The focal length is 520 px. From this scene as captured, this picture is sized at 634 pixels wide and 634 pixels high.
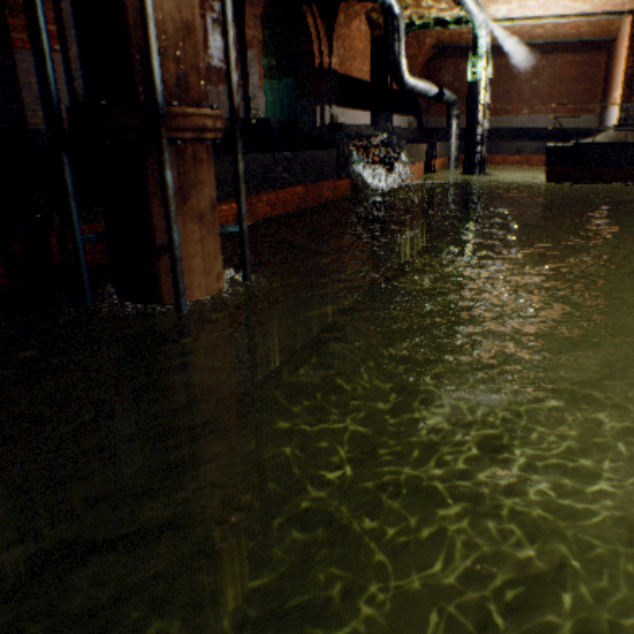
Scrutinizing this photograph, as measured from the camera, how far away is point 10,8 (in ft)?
24.9

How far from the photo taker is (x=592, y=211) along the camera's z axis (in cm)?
1658

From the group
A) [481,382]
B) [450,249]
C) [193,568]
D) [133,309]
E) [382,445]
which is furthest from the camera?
[450,249]

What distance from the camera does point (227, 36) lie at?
4.90m

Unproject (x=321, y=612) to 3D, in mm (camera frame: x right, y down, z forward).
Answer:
(103, 3578, 6484)

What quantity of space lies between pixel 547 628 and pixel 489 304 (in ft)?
39.0

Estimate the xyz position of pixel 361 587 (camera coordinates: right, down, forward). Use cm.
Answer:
(63, 351, 686)

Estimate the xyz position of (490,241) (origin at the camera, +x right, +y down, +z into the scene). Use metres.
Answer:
(9.29, -4.00, 26.24)

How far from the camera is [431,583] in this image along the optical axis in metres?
6.90

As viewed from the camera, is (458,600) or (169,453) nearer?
(169,453)

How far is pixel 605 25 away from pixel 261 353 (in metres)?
20.4

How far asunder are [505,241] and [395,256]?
35.7ft

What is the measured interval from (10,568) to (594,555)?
711 cm

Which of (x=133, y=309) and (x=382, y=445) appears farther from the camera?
(x=382, y=445)

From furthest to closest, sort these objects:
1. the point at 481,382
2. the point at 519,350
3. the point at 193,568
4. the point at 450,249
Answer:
the point at 450,249
the point at 519,350
the point at 481,382
the point at 193,568

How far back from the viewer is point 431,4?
1747cm

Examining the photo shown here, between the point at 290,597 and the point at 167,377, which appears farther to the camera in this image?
the point at 290,597

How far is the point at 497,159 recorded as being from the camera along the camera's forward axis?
2644 centimetres

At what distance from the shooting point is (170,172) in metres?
4.40

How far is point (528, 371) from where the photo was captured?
1220 centimetres

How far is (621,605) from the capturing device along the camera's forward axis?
246 inches

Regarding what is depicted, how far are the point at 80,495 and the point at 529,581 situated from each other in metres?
5.92

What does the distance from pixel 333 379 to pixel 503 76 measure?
23.6 meters
